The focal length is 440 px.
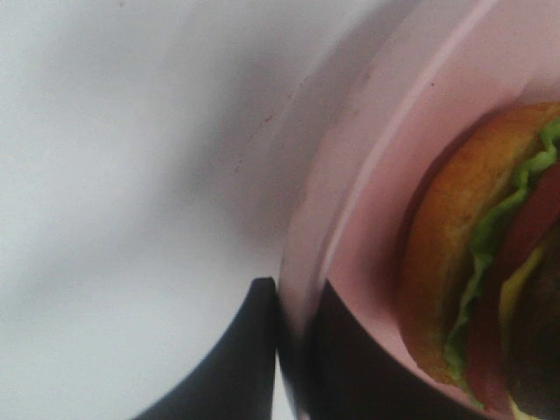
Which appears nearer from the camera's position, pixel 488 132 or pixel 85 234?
pixel 488 132

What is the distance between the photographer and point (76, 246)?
0.150 metres

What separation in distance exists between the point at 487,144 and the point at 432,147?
15 mm

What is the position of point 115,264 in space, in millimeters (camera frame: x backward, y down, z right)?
(-158, 25, -59)

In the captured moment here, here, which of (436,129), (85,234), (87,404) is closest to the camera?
(436,129)

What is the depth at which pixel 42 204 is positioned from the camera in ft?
0.464

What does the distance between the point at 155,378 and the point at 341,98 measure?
136mm

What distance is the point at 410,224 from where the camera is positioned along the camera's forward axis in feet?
0.444

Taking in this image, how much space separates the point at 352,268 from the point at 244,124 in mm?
66

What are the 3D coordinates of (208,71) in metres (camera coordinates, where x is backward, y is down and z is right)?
(-0.149, -0.042, -0.024)

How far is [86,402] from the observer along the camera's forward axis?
17.1 centimetres

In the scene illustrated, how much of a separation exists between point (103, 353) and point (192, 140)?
0.289ft

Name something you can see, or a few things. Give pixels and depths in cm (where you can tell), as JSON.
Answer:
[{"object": "burger", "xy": [472, 246], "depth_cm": 12.0}, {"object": "pink plate", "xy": [412, 105]}]

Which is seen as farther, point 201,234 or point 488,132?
point 201,234

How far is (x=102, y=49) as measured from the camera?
134 mm

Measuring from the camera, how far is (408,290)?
0.435 feet

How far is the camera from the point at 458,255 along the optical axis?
0.122 m

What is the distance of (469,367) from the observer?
121mm
